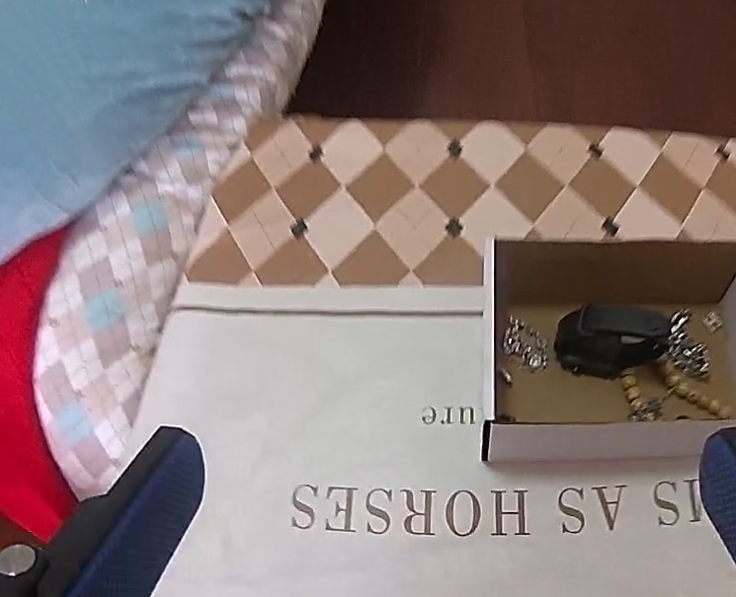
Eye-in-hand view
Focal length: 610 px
> What's the distance to the blue quilt located at 30,0 from the camera position? No need to be exact.
42 cm.
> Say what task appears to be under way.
It looks like small accessories are being picked from or placed into an open box.
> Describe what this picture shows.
A gripper is held over a lettered, diamond-patterned cloth with an open box of jewelry-like items and a black banded object on it, next to some blue, checkered and red fabric.
> how far the white lettered cloth located at 346,444 from pixel 372,351
No need to be exact.
7 cm.
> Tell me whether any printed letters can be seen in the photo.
Yes, upside-down letters are visible.
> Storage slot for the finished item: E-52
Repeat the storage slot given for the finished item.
Slot E-52
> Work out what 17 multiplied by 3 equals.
17 multiplied by 3 equals 51.
